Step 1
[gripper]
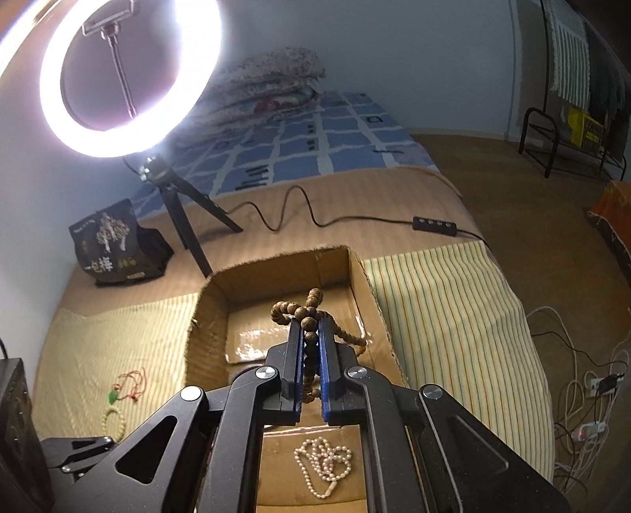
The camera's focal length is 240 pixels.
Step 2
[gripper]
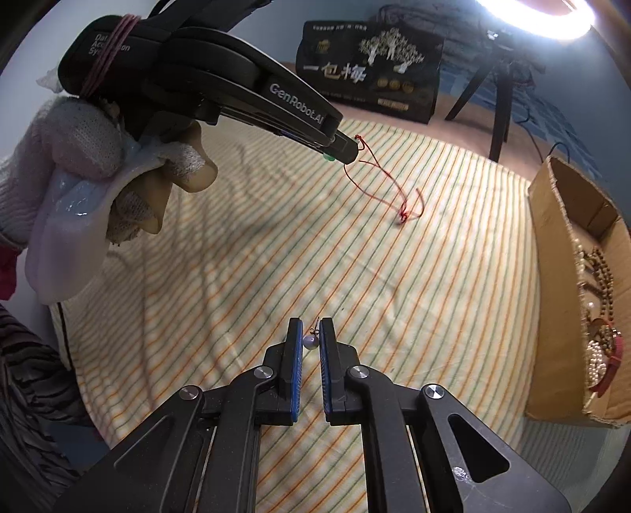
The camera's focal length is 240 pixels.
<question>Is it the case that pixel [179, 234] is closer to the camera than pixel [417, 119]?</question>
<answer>Yes.</answer>
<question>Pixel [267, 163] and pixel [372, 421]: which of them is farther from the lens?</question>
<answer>Pixel [267, 163].</answer>
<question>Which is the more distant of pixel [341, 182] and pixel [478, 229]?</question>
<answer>Pixel [341, 182].</answer>
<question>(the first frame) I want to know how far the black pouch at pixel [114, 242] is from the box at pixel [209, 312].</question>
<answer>Roughly 27.0 cm.</answer>
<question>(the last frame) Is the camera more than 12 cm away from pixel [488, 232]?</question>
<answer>Yes.</answer>
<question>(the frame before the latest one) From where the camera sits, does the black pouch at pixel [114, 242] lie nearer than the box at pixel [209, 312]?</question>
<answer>No.</answer>
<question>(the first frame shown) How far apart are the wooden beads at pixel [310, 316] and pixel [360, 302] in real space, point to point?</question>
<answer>Roughly 13.8 cm.</answer>
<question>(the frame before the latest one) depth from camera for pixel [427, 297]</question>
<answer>Roughly 25.8 cm.</answer>
